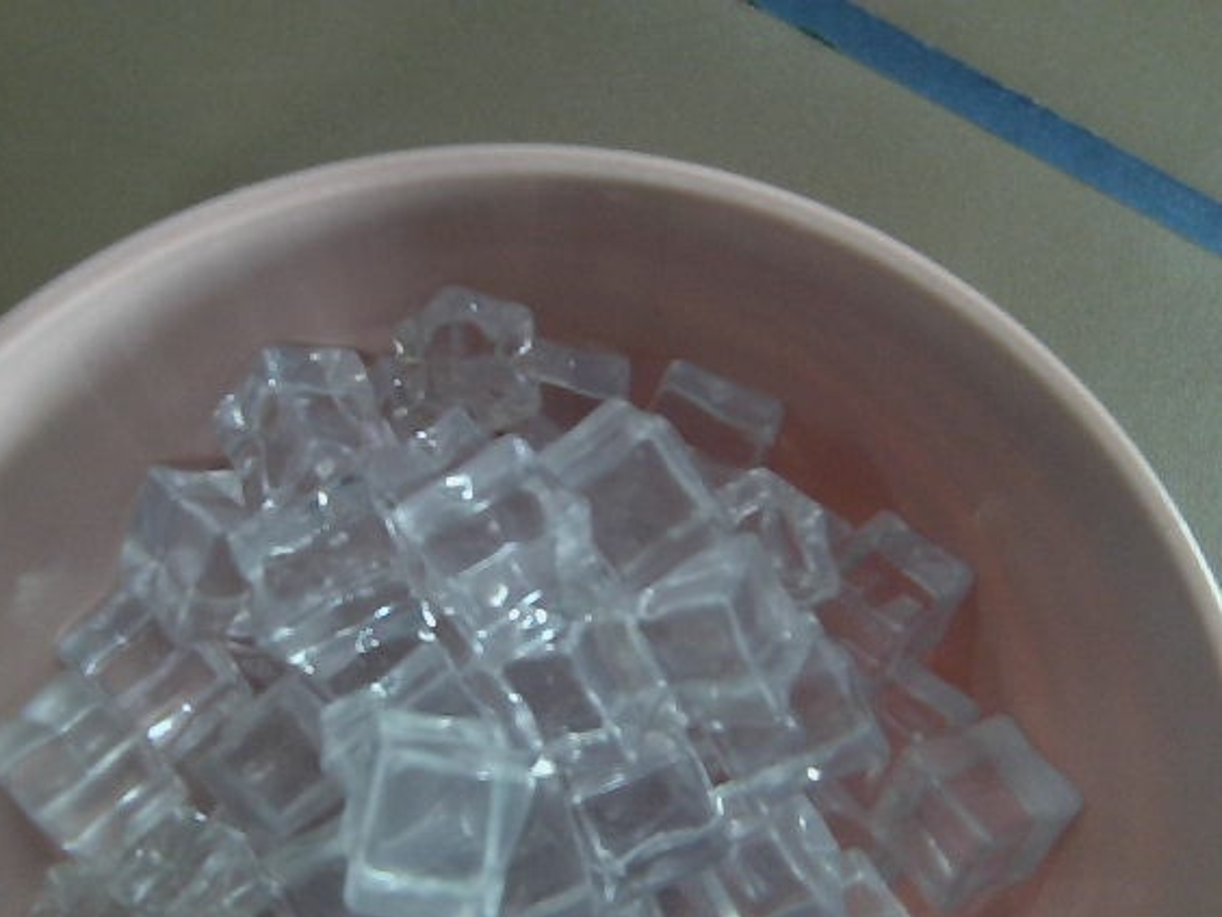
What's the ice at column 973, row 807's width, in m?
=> Around 0.029 metres, I'd say.
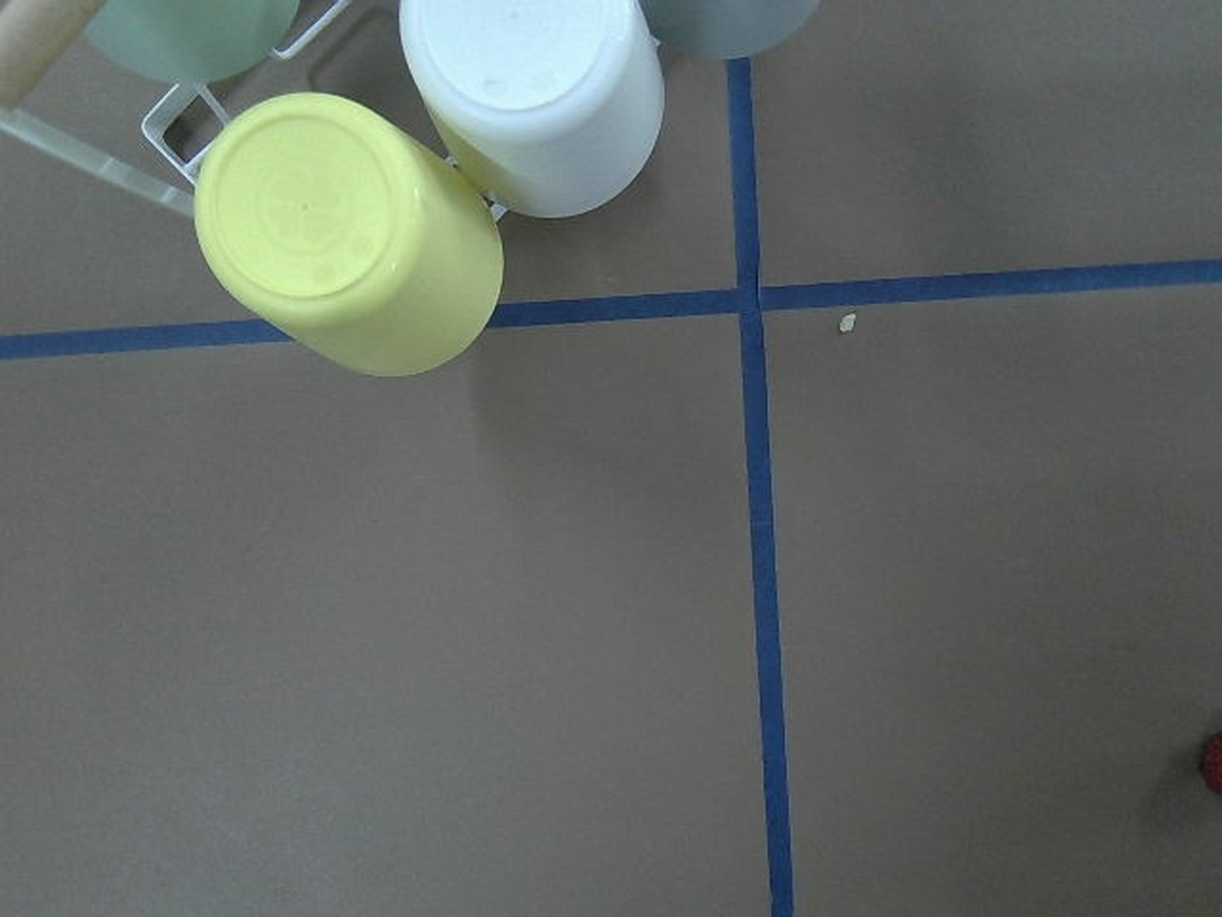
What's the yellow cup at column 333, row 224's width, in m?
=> Around 0.058 metres, I'd say.
